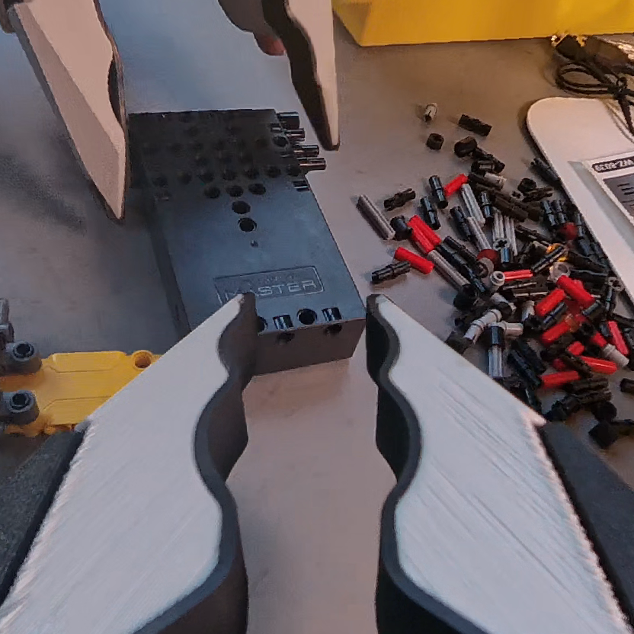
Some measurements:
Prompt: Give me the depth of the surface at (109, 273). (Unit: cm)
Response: about 21.5cm

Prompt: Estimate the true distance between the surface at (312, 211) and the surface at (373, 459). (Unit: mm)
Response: about 88mm

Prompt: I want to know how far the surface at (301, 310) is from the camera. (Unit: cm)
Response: about 19.2cm

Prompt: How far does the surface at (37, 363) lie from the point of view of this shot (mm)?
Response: about 176mm

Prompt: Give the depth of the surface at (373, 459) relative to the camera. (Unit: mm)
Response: about 192mm

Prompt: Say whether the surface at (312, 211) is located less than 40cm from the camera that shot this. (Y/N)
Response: Y

